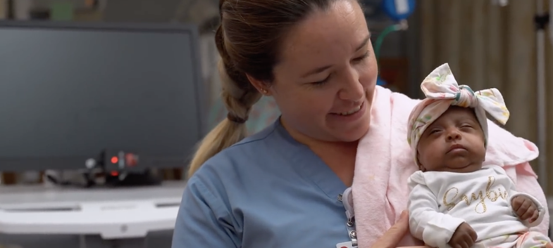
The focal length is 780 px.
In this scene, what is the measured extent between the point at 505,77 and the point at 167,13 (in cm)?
170

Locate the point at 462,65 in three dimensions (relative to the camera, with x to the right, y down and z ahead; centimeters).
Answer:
(95, -30, 400)

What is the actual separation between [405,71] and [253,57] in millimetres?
3290

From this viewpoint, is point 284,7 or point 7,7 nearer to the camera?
point 284,7

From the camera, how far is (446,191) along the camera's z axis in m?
1.16

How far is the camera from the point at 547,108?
3630 mm

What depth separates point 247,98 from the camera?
4.56 ft

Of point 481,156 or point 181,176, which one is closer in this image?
point 481,156

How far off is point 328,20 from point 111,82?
1.52 meters

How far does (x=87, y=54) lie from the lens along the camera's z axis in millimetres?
2524

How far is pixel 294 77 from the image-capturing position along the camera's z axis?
3.92ft

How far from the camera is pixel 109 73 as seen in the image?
8.34 ft

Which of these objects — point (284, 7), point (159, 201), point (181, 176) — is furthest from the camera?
point (181, 176)

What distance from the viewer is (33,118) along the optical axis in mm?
2430

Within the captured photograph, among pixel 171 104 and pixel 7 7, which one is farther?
pixel 7 7

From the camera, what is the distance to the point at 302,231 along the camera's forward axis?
1160 millimetres

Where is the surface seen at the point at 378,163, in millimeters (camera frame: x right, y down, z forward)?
(158, 62, 1214)

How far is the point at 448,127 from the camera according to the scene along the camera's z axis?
3.88 ft

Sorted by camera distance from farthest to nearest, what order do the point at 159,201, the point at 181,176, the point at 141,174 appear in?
the point at 181,176, the point at 141,174, the point at 159,201

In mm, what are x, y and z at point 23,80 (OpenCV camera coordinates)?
(-793, -135, 2420)

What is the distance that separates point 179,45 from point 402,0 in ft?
3.77

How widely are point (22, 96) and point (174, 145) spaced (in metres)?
0.52

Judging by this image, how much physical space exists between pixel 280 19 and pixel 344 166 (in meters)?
0.27
